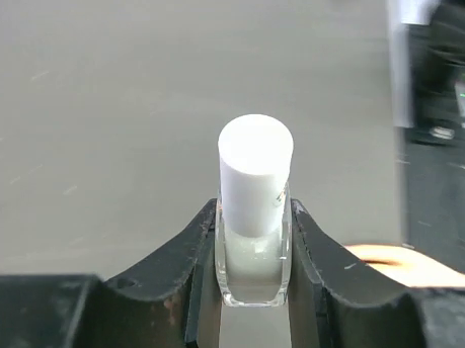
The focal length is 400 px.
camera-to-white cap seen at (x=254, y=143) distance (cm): 8.1
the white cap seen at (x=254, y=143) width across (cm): 1.4
